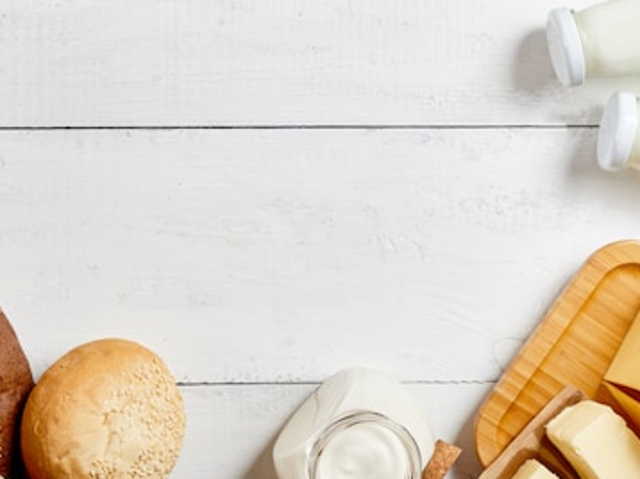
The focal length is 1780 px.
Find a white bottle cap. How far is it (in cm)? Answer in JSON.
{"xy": [617, 131], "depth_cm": 100.3}
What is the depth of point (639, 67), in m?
1.02
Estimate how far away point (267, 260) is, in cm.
104.4
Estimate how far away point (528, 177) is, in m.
1.05
